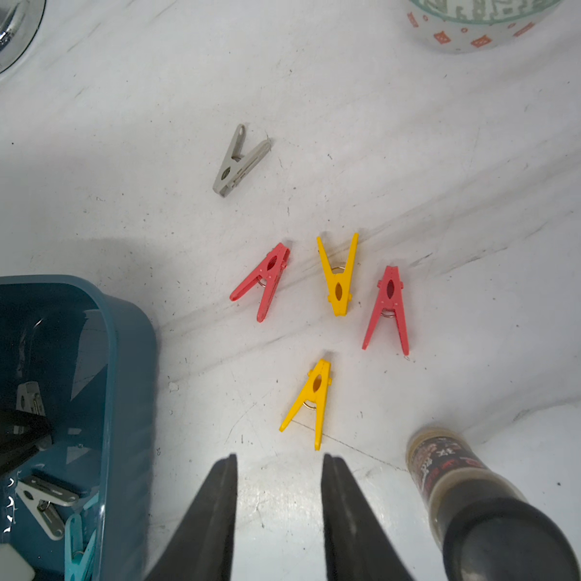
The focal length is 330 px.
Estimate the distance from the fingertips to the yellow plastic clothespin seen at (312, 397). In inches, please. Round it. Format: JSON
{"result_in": 5}

